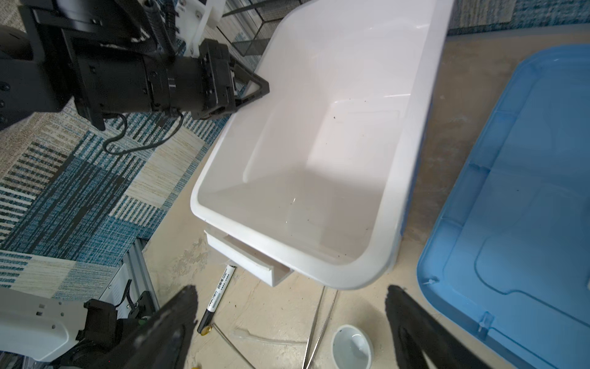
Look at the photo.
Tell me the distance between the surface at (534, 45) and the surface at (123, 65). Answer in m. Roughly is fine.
~0.50 m.
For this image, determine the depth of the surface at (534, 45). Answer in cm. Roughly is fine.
~28 cm.
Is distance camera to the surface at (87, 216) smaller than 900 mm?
Yes.
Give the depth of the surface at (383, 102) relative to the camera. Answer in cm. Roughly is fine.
~36 cm.
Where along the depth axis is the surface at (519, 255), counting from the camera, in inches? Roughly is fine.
~8 in.
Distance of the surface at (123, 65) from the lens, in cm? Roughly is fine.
~19 cm.
